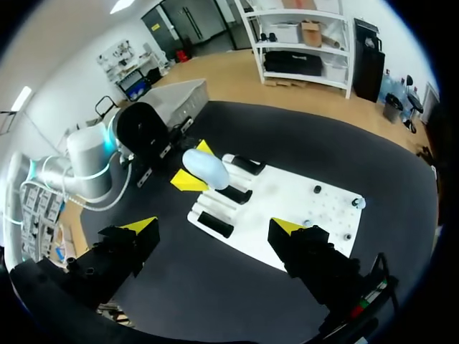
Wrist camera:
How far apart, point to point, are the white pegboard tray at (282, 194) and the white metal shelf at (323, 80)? 1.778 m
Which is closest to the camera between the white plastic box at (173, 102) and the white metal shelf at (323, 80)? the white plastic box
